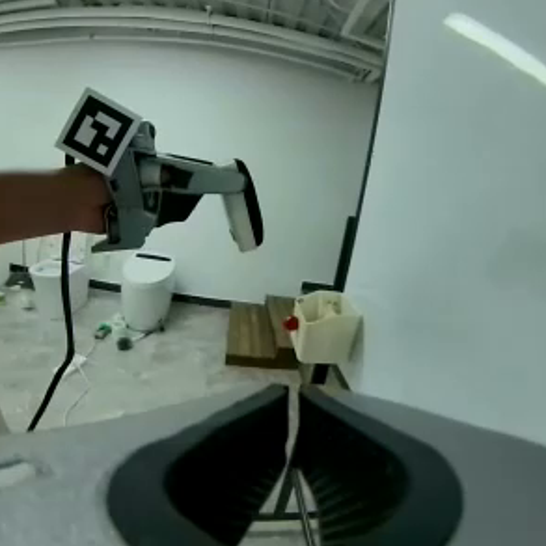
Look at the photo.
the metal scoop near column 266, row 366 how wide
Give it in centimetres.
can't see any metal scoop
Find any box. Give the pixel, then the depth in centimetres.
column 327, row 328, 47.2 cm
